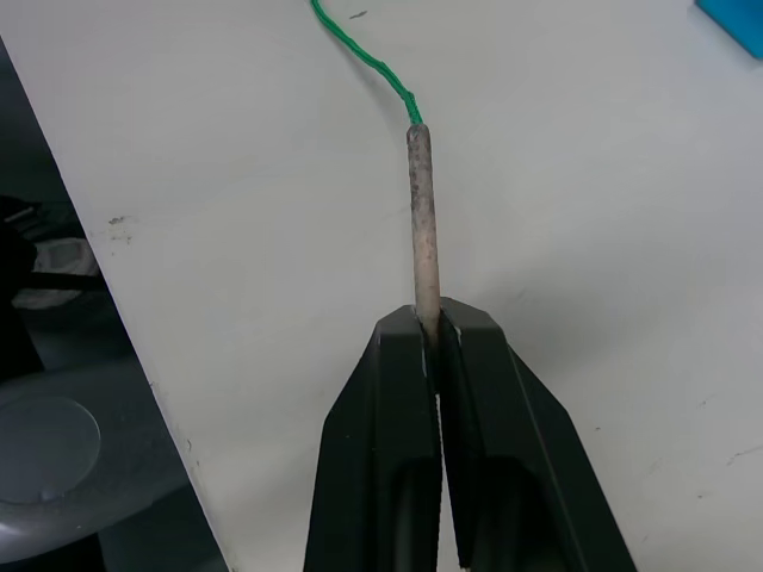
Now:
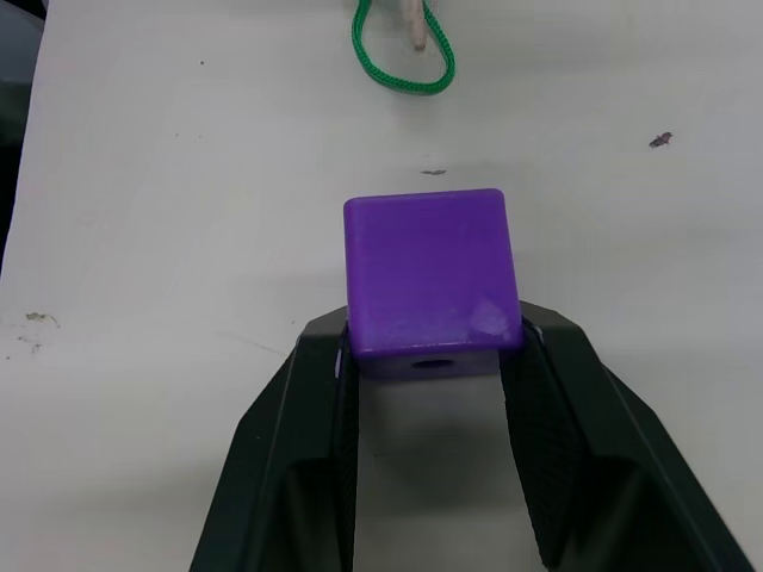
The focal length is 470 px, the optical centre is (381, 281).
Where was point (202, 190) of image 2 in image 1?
[201, 94]
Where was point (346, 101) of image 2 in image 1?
out of view
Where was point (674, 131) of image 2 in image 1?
out of view
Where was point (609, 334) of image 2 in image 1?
[525, 82]
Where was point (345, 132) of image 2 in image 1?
[286, 15]
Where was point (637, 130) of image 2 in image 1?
out of view
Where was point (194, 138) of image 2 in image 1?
[175, 60]
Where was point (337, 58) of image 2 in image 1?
out of view
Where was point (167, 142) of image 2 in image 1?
[155, 71]
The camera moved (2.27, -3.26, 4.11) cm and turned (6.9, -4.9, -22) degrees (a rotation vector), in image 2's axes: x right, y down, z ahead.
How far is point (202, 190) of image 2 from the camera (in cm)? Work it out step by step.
Match in image 1: (201, 94)
Lens distortion: small
Corrected for the turn = (201, 94) rotated by (-6.9, 4.9, 22) degrees = (318, 117)
Disparity in x = 318 − 202 = 116 px
Pixels from centre = 318 − 381 = -63 px
Depth = (focal length × move right − pixels from centre × move ahead) ÷ disparity = (470 × 2.27 − (-63) × 4.11) ÷ 116 = (1066.9 − (-258.93)) ÷ 116 = 1325.83 ÷ 116 = 11.4 cm
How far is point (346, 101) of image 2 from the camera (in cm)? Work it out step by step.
Match in image 1: out of view, so can't triangulate
Depth by eye ≈ 12.4 cm
